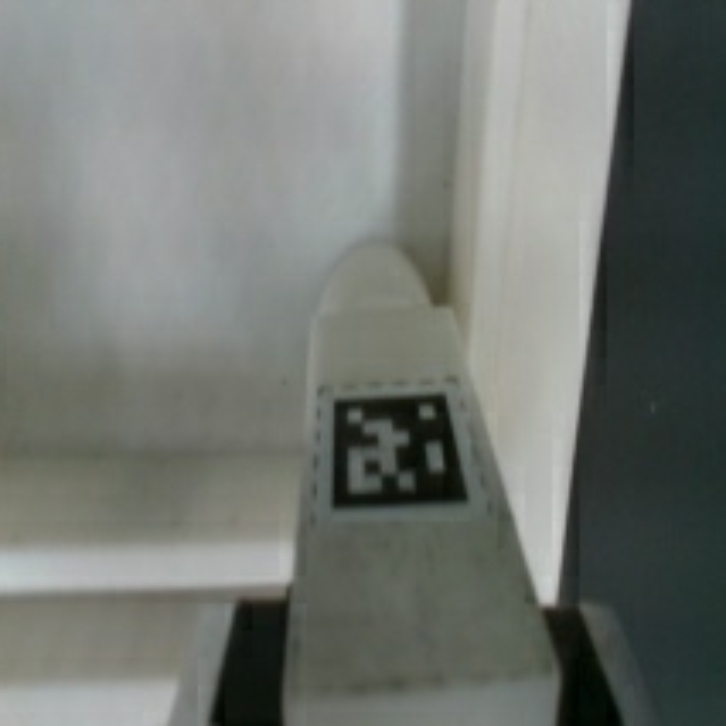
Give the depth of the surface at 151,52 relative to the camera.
12.9 cm
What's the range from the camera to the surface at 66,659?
14.0 cm
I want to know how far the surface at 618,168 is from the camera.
14.6 cm
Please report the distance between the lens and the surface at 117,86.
13.0 cm
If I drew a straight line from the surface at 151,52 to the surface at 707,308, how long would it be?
15.7 cm
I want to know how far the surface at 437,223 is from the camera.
14.3 cm
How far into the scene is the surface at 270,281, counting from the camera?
14.2 cm
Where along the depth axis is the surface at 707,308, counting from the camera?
15.7 cm
